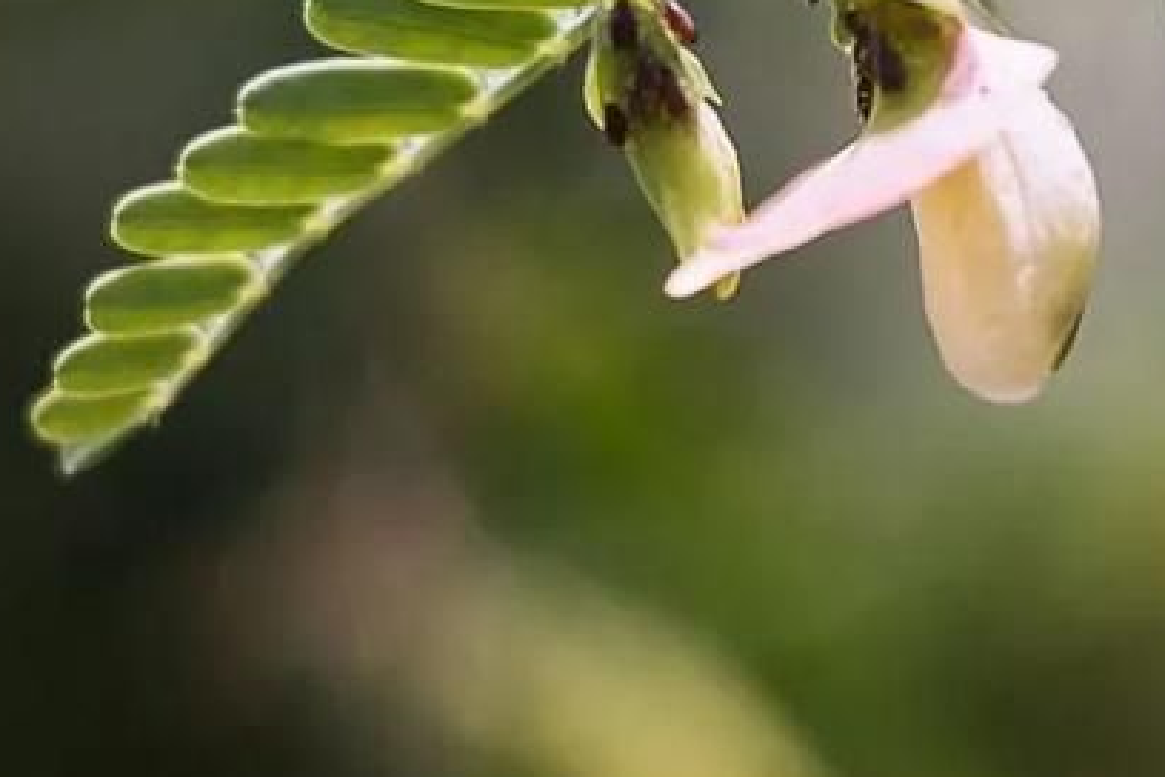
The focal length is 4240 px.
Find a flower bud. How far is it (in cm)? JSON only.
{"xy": [661, 104], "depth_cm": 13.4}
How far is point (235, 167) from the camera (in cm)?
14.7
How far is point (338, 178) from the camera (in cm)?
14.8
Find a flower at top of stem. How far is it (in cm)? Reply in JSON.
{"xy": [940, 164], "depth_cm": 12.7}
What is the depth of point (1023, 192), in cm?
13.2
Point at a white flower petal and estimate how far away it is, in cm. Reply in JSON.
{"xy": [880, 161], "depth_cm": 12.8}
